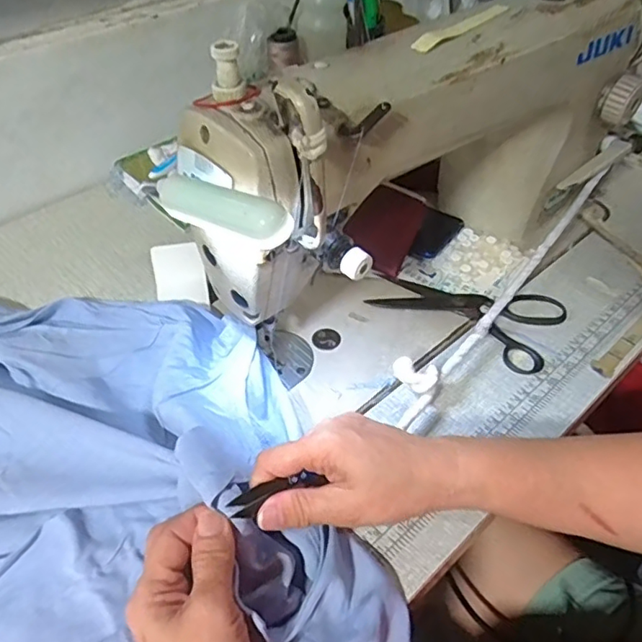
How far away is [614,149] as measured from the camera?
0.580 m

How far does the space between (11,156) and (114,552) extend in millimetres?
429

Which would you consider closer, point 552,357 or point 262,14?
point 552,357

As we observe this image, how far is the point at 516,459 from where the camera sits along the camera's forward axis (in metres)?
0.337

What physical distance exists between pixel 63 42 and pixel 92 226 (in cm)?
17.8

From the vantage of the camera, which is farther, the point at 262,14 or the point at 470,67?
the point at 262,14

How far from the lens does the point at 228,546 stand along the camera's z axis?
0.299 metres

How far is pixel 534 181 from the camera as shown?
1.781 ft

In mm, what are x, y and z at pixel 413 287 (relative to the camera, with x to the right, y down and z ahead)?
(88, -31, 526)

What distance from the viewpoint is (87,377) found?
17.07 inches

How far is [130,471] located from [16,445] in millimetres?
107

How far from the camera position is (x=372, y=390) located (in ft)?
1.468

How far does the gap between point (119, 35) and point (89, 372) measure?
359 mm

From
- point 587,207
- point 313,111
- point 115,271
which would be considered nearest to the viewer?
point 313,111

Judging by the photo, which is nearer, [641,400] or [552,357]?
[552,357]

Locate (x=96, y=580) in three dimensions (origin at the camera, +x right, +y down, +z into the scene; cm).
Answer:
(-13.5, 15.5, 33.5)

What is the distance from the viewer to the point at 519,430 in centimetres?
42.3

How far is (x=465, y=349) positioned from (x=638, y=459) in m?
0.144

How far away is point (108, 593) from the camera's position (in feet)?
1.089

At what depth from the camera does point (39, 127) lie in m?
0.565

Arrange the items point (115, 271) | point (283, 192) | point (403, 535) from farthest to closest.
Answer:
point (115, 271), point (403, 535), point (283, 192)

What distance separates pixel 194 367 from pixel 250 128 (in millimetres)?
200

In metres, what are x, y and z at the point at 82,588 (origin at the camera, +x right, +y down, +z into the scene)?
(-0.142, 0.159, 0.332)
